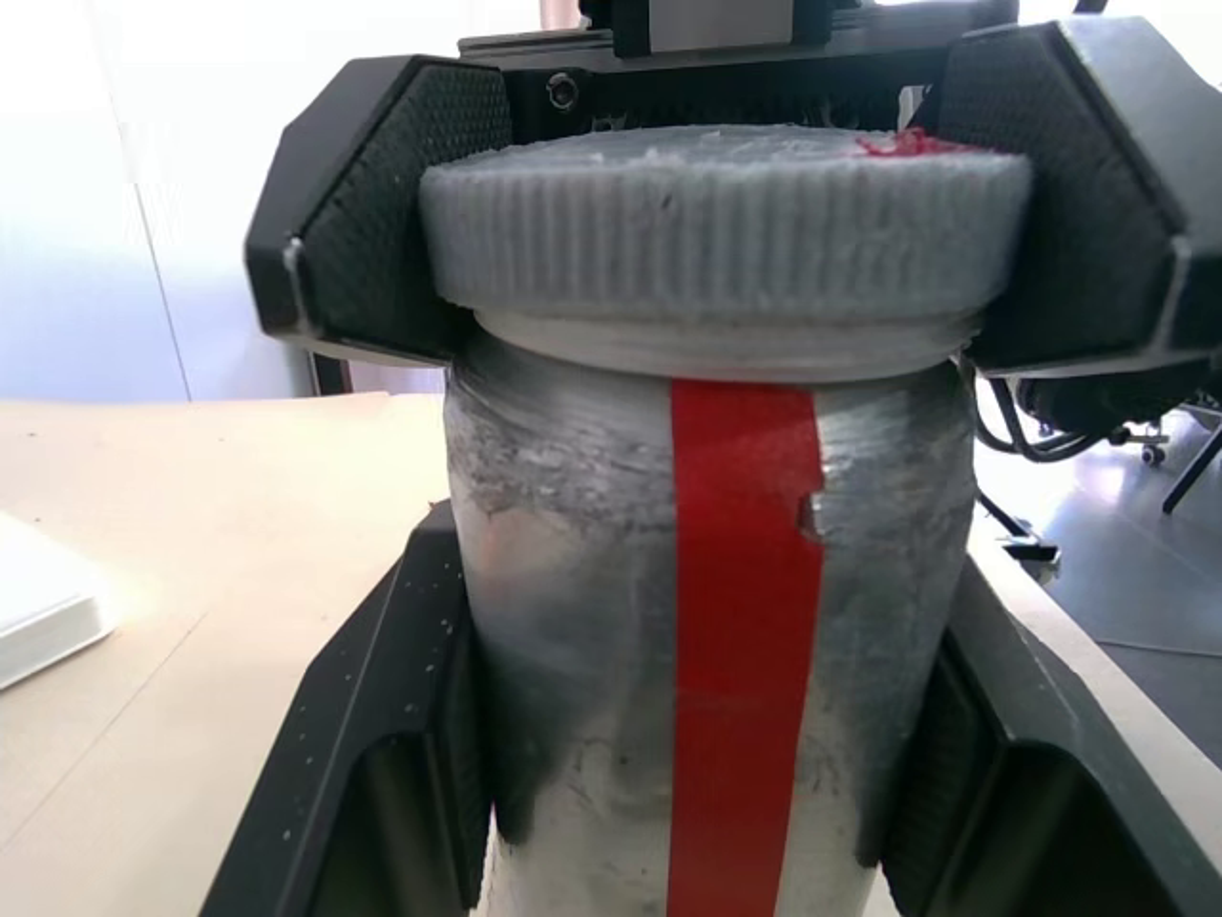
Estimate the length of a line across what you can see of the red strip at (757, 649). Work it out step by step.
Real span ≈ 1.0 cm
Edges: (677, 648), (811, 650)
Span in pixels = √((811 − 677)² + (650 − 648)²) = 134 px
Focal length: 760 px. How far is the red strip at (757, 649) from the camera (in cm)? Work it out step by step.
Distance = focal length × real span ÷ span in pixels = 760 × 1.0 ÷ 134 = 5.7 cm
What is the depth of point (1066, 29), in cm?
5.9
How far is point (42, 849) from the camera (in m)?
0.238
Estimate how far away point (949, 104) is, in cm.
7.1
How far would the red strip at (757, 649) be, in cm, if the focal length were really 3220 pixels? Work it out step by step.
Distance = focal length × real span ÷ span in pixels = 3220 × 1.0 ÷ 134 = 24.0 cm
